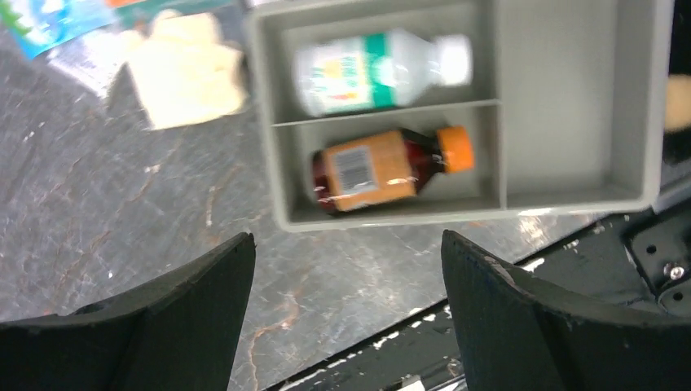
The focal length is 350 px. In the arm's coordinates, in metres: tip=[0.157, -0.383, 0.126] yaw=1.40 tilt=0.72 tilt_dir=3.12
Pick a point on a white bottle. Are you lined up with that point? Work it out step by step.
White bottle: at (366, 72)
Spot straight below the gripper: (362, 206)
Gap right in the picture ≈ 0.002 m
Gap up in the picture ≈ 0.078 m
Picture right, in the arm's axes = (cos(yaw), sin(yaw)) = (cos(1.40), sin(1.40)) = (0.170, 0.985)
Picture up, in the arm's axes = (-sin(yaw), cos(yaw)) = (-0.985, 0.170)
Move = gap right * picture right + gap up * picture up = 0.002 * (0.170, 0.985) + 0.078 * (-0.985, 0.170) = (-0.076, 0.015) m
Target = tip + move = (0.157, -0.383) + (-0.076, 0.015) = (0.081, -0.368) m
Distance to move = sqrt((-0.076)^2 + 0.015^2) = 0.077 m
Lined up (within 0.02 m)? 0.077 >= 0.02, so no
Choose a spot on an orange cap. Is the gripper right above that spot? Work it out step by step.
Orange cap: at (454, 140)
Spot straight below the gripper: (362, 206)
Gap right in the picture ≈ 0.054 m
Gap up in the picture ≈ 0.041 m
Picture right, in the arm's axes = (cos(yaw), sin(yaw)) = (cos(1.40), sin(1.40)) = (0.170, 0.985)
Picture up, in the arm's axes = (-sin(yaw), cos(yaw)) = (-0.985, 0.170)
Move = gap right * picture right + gap up * picture up = 0.054 * (0.170, 0.985) + 0.041 * (-0.985, 0.170) = (-0.031, 0.060) m
Target = tip + move = (0.157, -0.383) + (-0.031, 0.060) = (0.126, -0.323) m
Distance to move = sqrt((-0.031)^2 + 0.060^2) = 0.068 m
Lined up (within 0.02 m)? 0.068 >= 0.02, so no
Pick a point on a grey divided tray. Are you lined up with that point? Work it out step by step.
Grey divided tray: at (557, 109)
Spot straight below the gripper: (362, 206)
Gap right in the picture ≈ 0.127 m
Gap up in the picture ≈ 0.060 m
Picture right, in the arm's axes = (cos(yaw), sin(yaw)) = (cos(1.40), sin(1.40)) = (0.170, 0.985)
Picture up, in the arm's axes = (-sin(yaw), cos(yaw)) = (-0.985, 0.170)
Move = gap right * picture right + gap up * picture up = 0.127 * (0.170, 0.985) + 0.060 * (-0.985, 0.170) = (-0.038, 0.135) m
Target = tip + move = (0.157, -0.383) + (-0.038, 0.135) = (0.119, -0.248) m
Distance to move = sqrt((-0.038)^2 + 0.135^2) = 0.140 m
Lined up (within 0.02 m)? 0.140 >= 0.02, so no
